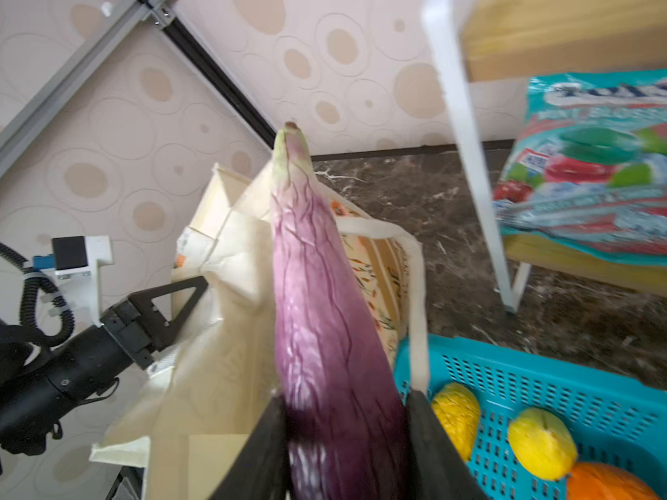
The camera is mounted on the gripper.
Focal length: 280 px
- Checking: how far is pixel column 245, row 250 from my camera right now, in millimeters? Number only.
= 375
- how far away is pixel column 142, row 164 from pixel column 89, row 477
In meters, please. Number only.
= 0.591
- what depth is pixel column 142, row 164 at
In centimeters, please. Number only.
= 59.0
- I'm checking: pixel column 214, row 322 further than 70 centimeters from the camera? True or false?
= False
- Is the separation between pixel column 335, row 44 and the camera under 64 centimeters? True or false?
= True
